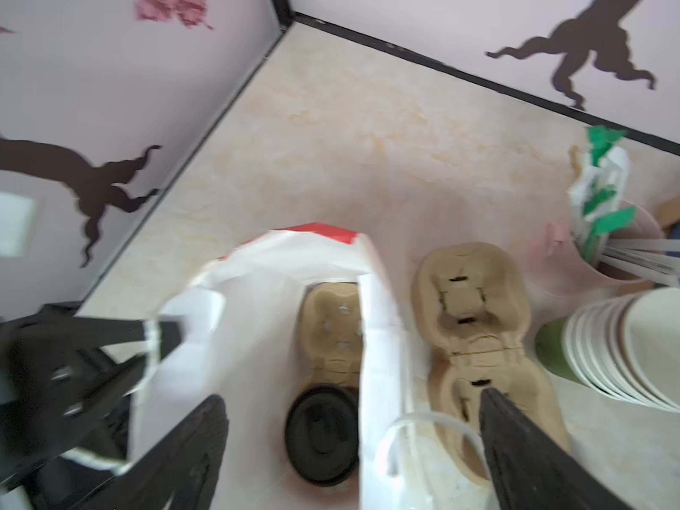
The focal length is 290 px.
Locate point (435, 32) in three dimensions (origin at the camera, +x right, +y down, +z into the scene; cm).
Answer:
(18.5, -39.9, 52.7)

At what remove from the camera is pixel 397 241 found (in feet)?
1.515

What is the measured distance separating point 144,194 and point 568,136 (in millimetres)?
784

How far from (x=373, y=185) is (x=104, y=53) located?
1.442ft

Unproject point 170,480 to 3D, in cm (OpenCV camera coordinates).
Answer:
(-4.0, 5.0, 7.2)

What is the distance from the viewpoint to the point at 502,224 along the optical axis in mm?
441

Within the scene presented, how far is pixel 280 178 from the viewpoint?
1.741ft

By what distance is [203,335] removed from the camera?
0.715 feet

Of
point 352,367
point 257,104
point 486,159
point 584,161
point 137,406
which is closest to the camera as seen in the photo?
point 137,406

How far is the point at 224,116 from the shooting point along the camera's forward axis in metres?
0.635

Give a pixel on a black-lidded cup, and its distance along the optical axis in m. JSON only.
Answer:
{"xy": [321, 434], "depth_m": 0.313}

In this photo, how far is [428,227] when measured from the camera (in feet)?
1.508

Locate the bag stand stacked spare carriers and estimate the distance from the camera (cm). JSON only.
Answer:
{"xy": [472, 309], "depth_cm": 33.6}

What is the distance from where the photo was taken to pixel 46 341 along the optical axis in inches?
6.13

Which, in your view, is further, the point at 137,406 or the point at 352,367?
the point at 352,367

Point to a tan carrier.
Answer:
(330, 336)

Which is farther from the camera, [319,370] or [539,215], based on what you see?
[539,215]

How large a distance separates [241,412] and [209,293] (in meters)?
0.117

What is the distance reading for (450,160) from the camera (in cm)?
48.5

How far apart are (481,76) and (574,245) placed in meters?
0.397
